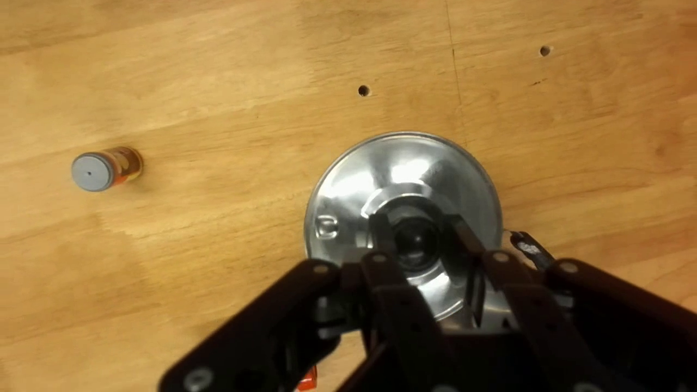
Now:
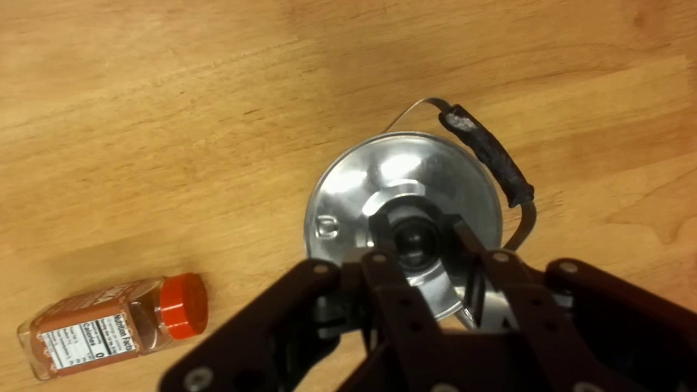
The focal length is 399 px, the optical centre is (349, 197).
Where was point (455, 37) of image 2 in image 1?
[517, 163]
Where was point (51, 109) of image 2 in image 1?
[204, 216]
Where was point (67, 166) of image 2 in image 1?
[213, 258]
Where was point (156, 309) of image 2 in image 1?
hidden
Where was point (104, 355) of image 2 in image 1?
out of view
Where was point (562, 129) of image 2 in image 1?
[594, 231]
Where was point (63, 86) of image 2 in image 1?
[216, 199]
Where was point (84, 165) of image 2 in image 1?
[226, 257]
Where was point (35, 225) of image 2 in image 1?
[184, 302]
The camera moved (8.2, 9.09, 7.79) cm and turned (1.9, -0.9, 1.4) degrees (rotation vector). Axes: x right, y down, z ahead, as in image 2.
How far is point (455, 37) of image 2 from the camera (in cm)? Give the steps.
In image 1: (517, 163)
Lens distortion: small
Without the rotation = (517, 163) rotated by (-1.9, 0.9, -1.4) degrees = (523, 172)
Parallax in y = 172 - 37 = 135 px
Pixels from centre = 172 - 197 = -25 px
Depth = (focal length * move down - pixels from centre * move ahead) / parallax = (399 * 9.09 - (-25) * 7.79) / 135 = (3626.91 - (-194.75)) / 135 = 3821.66 / 135 = 28.3 cm
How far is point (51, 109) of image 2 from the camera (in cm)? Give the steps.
In image 1: (204, 216)
Lens distortion: small
Without the rotation = (204, 216) rotated by (-1.9, 0.9, -1.4) degrees = (211, 233)
Parallax in x = 211 - 51 = 160 px
Pixels from centre = 211 - 349 = -138 px
Depth = (focal length * move right - pixels from centre * move ahead) / parallax = (399 * 8.2 - (-138) * 7.79) / 160 = (3271.8 - (-1075.02)) / 160 = 4346.82 / 160 = 27.2 cm
